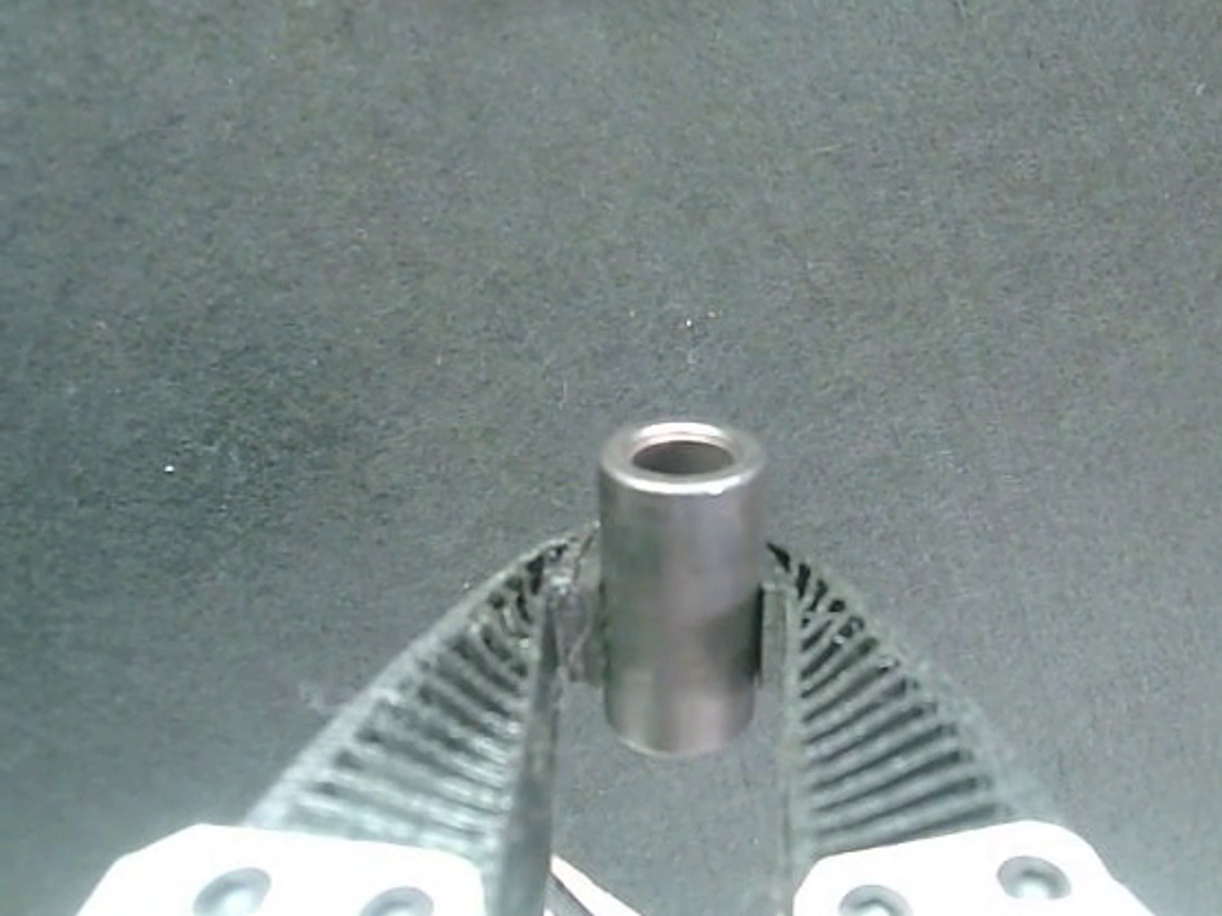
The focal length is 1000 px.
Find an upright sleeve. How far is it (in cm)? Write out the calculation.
Position in the image: (685, 531)
Edge pixels: (682, 421), (682, 754)
Size in pixels = 754 - 421 = 333 px
Physical size ≈ 4.1 cm
Depth = focal length * physical size / size in pixels = 1000 * 4.1 / 333 = 12.3 cm
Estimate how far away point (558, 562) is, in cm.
12.4
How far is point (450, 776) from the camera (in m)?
0.089
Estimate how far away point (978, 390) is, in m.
0.239
